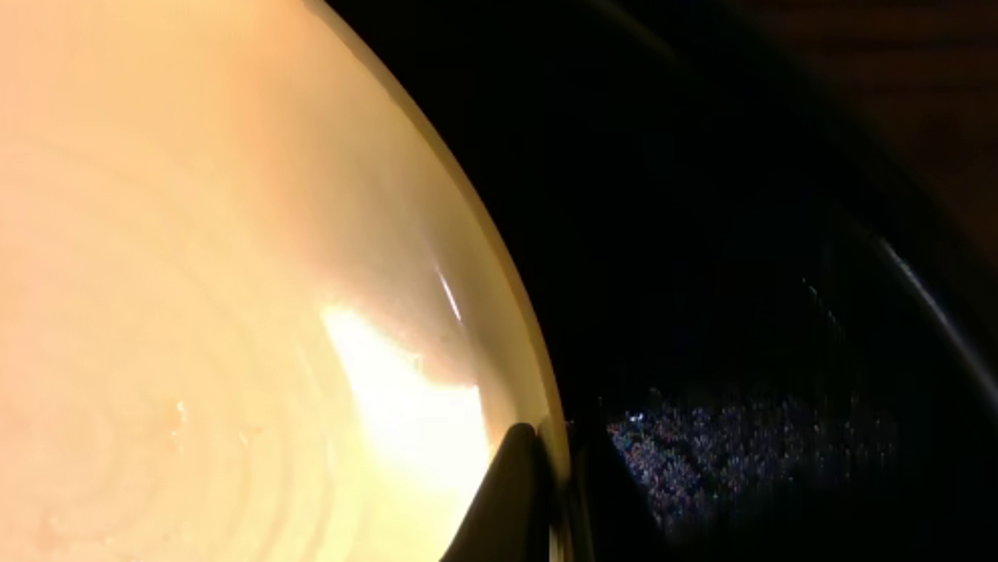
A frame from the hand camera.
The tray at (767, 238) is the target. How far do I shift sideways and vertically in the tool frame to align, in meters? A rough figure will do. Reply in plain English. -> To line the gripper up with the tray at (767, 238) in its own frame, it should move 0.03 m to the right and 0.03 m up.
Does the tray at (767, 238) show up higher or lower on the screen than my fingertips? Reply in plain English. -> The tray at (767, 238) is higher in the photo.
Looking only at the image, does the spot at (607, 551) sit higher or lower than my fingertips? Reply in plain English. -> The spot at (607, 551) is lower in the image.
